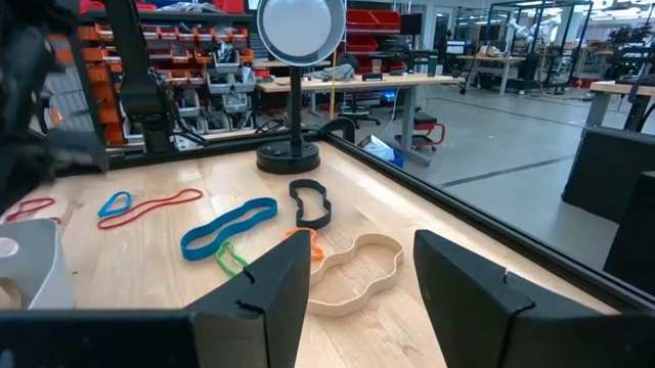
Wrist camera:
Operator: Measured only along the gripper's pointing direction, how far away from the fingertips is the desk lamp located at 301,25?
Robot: Approximately 416 mm.
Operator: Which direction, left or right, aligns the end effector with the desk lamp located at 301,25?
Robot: Confirmed: left.
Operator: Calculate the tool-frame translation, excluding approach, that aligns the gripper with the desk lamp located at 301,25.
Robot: Move 50 mm to the left and 103 mm up.
